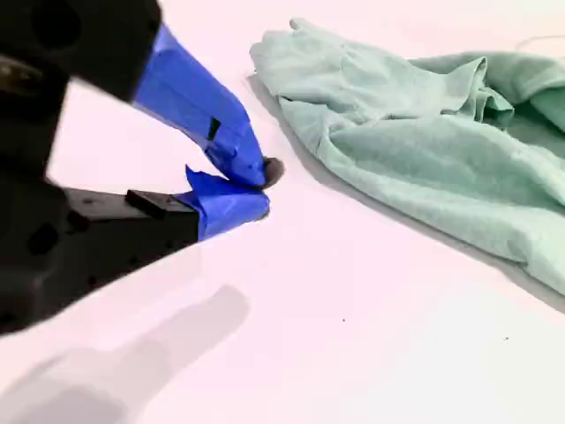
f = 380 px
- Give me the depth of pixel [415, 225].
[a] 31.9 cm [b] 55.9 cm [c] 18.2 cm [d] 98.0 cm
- [c]
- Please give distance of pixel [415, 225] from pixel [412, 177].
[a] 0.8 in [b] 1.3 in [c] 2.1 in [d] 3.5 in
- [b]
